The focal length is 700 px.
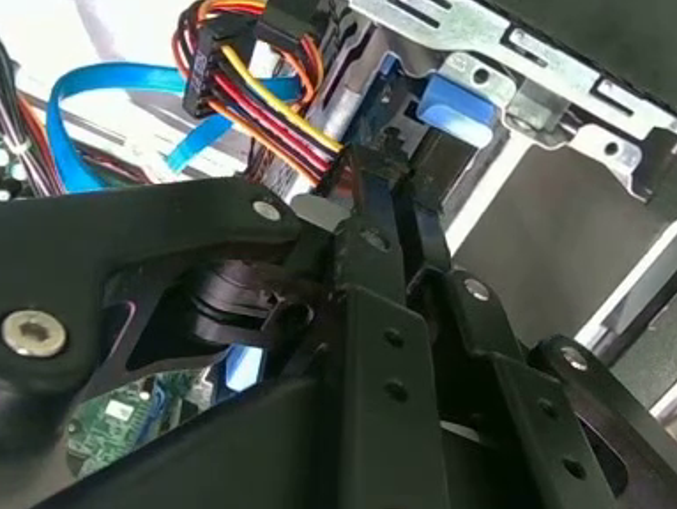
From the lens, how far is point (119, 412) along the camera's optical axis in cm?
38.7

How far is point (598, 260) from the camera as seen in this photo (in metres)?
0.210

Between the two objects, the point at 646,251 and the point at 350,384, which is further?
the point at 646,251

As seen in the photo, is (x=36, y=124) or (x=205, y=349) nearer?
(x=205, y=349)

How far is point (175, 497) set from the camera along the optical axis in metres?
0.066

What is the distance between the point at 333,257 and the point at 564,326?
0.126 m

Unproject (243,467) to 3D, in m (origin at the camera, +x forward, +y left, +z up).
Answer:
(0.072, 0.010, -0.022)

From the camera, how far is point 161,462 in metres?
0.068

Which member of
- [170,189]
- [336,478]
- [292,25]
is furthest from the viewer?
[292,25]

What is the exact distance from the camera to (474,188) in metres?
0.169

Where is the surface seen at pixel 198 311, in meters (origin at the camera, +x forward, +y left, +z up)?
(0.111, 0.022, -0.009)

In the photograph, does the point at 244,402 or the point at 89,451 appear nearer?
the point at 244,402

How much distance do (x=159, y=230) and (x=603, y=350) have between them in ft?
0.410

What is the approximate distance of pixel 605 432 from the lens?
11.0 cm

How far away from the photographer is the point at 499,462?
0.295ft

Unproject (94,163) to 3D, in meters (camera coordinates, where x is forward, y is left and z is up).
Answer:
(0.326, 0.114, 0.043)

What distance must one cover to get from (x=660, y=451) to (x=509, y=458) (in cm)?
3.1

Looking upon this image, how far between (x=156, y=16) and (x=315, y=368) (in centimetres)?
24.7

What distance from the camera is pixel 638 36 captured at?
0.434 ft

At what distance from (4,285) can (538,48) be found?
0.354ft

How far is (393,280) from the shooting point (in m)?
0.111

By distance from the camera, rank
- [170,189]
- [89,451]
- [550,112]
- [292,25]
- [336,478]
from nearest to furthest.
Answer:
[336,478]
[170,189]
[292,25]
[550,112]
[89,451]

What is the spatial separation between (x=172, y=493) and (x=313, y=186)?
0.345 feet
